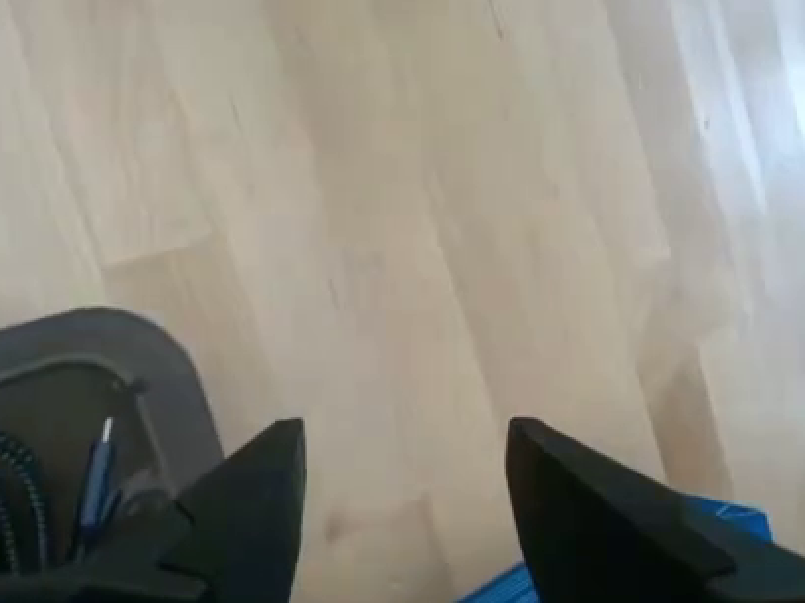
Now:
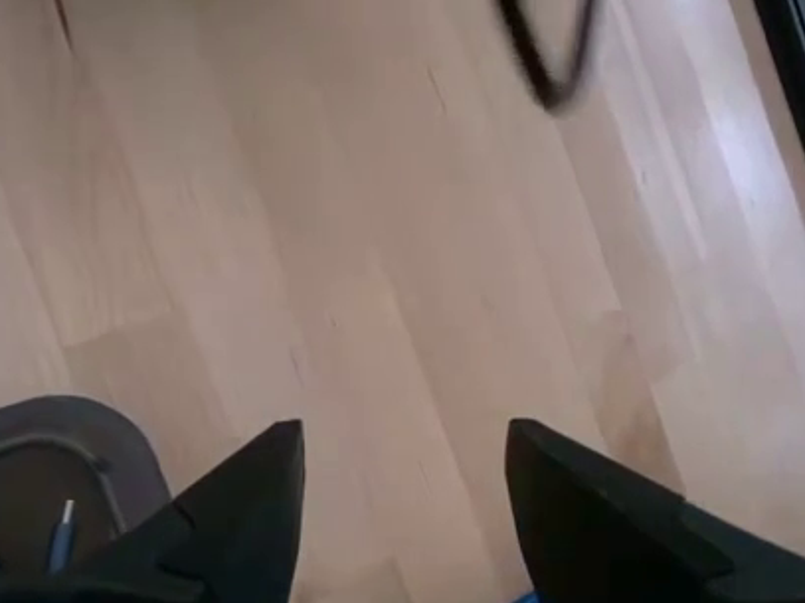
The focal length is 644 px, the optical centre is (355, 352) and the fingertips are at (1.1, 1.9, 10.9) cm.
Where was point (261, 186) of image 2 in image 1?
[305, 107]
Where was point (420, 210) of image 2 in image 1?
[468, 141]
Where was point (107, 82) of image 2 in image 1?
out of view
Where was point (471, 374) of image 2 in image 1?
[512, 314]
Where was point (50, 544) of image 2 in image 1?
[89, 464]
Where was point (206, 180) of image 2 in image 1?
[252, 97]
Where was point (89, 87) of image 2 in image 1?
out of view
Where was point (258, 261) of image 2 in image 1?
[299, 186]
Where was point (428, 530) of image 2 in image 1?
[459, 471]
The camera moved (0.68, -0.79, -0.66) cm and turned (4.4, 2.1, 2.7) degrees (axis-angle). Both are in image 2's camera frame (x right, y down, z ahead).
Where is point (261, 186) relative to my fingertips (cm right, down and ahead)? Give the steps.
Same point in image 1: (305, 107)
Lens distortion: small
With the camera's turn undone = (305, 107) rotated by (-4.4, -2.1, -2.7) degrees = (273, 164)
Shift in y = 164 - 186 = -22 px
Pixels from centre = 164 - 352 = -188 px
Depth = (focal length * move down - pixels from centre * move ahead) / shift = (644 * (-0.79) - (-188) * (-0.66)) / (-22) = (-508.76 - 124.08) / (-22) = -632.84 / (-22) = 28.8 cm
Right of the camera = (x - centre x) * depth / focal length = (261 - 355) * 28.8 / 644 = -4.2 cm
Down from the camera = (y - centre y) * depth / focal length = (186 - 352) * 28.8 / 644 = -7.4 cm
Offset = (right, down, depth) - fingertips = (-4.2, -7.4, 28.8) - (1.1, 1.9, 10.9) = (-5.3, -9.3, 17.9) cm
Would closing now pinch that exact spot? no
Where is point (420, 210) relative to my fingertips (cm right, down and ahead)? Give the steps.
Same point in image 1: (468, 141)
Lens distortion: small
With the camera's turn undone = (468, 141) rotated by (-4.4, -2.1, -2.7) degrees = (433, 191)
Shift in y = 191 - 210 = -19 px
Pixels from centre = 191 - 352 = -161 px
Depth = (focal length * move down - pixels from centre * move ahead) / shift = (644 * (-0.79) - (-161) * (-0.66)) / (-19) = (-508.76 - 106.26) / (-19) = -615.02 / (-19) = 32.4 cm
Right of the camera = (x - centre x) * depth / focal length = (420 - 355) * 32.4 / 644 = 3.3 cm
Down from the camera = (y - centre y) * depth / focal length = (210 - 352) * 32.4 / 644 = -7.1 cm
Offset = (right, down, depth) - fingertips = (3.3, -7.1, 32.4) - (1.1, 1.9, 10.9) = (2.2, -9.0, 21.5) cm
Would closing now pinch that exact spot? no
